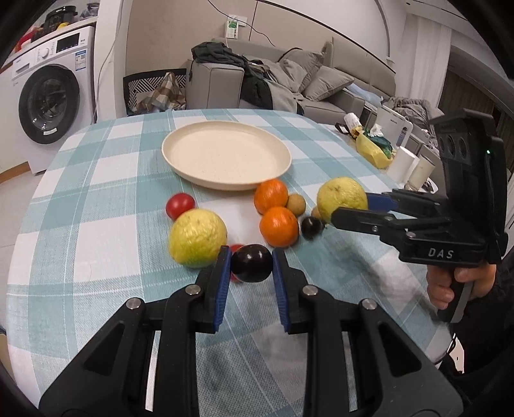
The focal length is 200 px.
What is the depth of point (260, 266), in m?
0.109
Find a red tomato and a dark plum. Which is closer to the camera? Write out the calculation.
Red tomato: at (180, 205), depth ≈ 18.5 cm
Dark plum: at (252, 266), depth ≈ 10.8 cm
Comparison: 10.8 < 18.5
Closer to the camera: dark plum
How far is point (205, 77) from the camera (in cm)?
86.3
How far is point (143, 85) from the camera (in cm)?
117.9
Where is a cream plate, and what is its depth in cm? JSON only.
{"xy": [167, 157], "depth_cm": 25.1}
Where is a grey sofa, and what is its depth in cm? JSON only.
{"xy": [324, 83], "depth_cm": 128.3}
